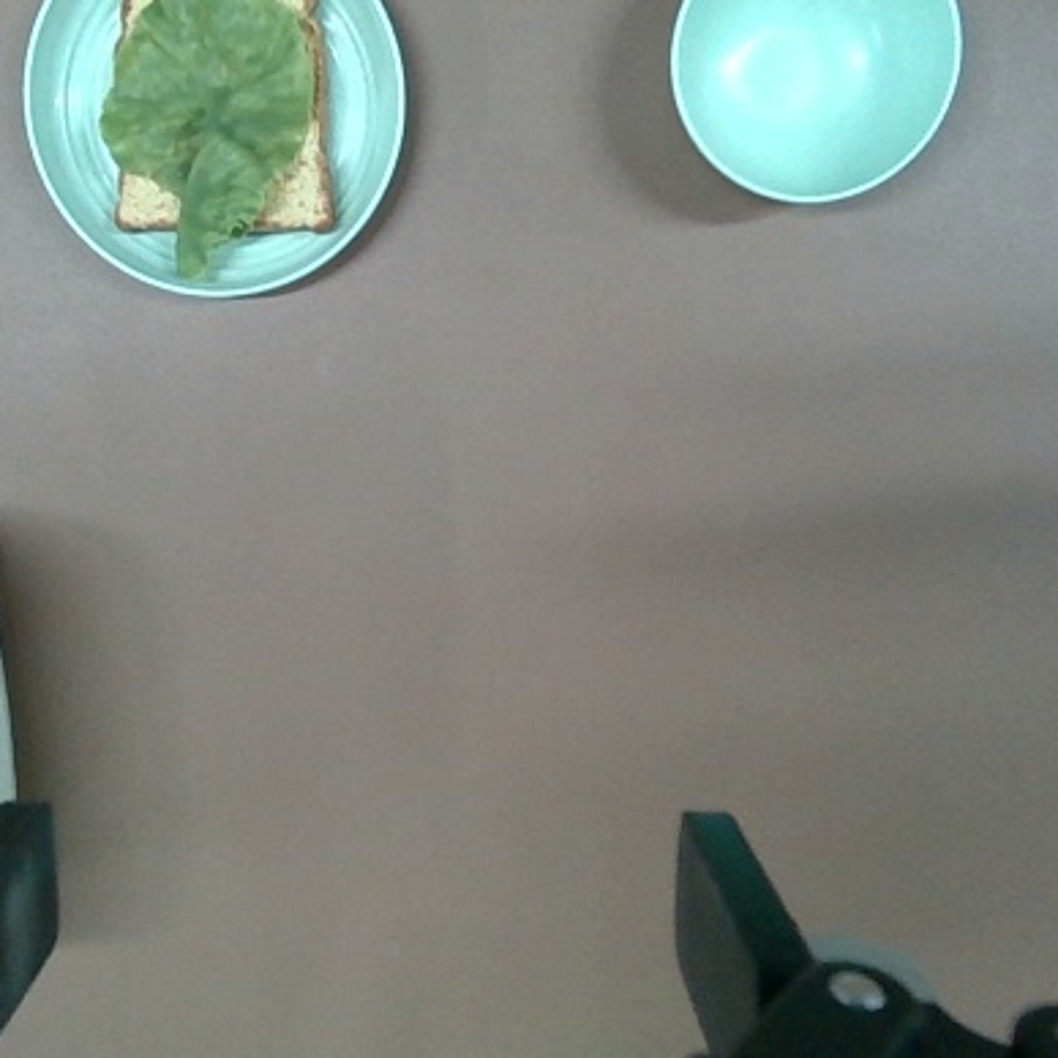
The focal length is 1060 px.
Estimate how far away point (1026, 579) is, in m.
0.587
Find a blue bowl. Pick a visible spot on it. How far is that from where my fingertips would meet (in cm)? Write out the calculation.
Where the fingertips would meet: pixel (367, 869), depth ≈ 16.4 cm
Blue bowl: pixel (816, 28), depth ≈ 53.0 cm
Ahead = object depth - fingertip depth = 53.0 - 16.4 = 36.6 cm
Right of the fingertips ≈ 20.3 cm
Down from the fingertips ≈ -28.5 cm
Straight-line distance = √(ahead² + right² + down²) = √(36.6² + 20.3² + (-28.5)²) = 50.6 cm
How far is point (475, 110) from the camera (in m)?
0.558
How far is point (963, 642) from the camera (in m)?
0.595
